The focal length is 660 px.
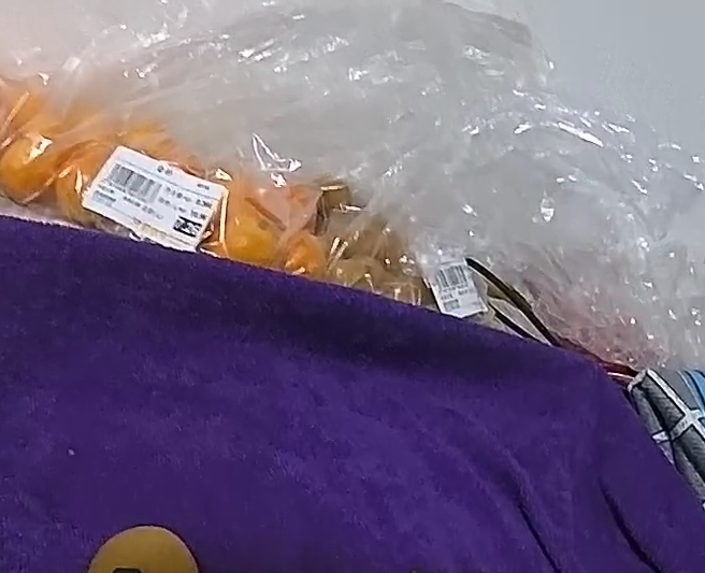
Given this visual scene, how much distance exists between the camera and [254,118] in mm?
342

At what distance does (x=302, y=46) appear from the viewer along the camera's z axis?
0.360 metres

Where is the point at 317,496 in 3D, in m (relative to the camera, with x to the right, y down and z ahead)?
(-0.011, 0.068, 0.206)

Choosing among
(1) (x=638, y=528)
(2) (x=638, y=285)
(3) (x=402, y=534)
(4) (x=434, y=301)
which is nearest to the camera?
(3) (x=402, y=534)

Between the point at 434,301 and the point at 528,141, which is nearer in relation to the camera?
the point at 434,301

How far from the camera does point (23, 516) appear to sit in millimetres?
148

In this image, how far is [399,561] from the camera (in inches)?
7.84

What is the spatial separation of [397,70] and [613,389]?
217mm

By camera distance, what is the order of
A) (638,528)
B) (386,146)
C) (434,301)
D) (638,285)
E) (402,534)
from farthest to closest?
(638,285) > (386,146) > (434,301) > (638,528) > (402,534)

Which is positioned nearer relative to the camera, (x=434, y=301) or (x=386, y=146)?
(x=434, y=301)

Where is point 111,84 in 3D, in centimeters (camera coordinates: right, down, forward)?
(-11.9, -10.8, 31.3)

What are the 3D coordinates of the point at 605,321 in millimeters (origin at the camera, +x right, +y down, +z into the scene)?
(169, 18, 419)

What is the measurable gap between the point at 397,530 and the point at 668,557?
0.464ft

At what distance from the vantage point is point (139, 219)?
0.282m

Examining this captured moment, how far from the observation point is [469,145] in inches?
15.51

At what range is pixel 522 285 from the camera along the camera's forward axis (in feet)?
1.225

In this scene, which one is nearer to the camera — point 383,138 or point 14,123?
point 14,123

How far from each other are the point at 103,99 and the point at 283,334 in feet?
0.518

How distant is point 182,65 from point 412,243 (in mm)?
154

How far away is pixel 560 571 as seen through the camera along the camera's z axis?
0.755ft

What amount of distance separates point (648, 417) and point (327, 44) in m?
0.271

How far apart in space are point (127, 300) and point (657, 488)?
0.825ft

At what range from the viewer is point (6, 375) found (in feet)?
0.599
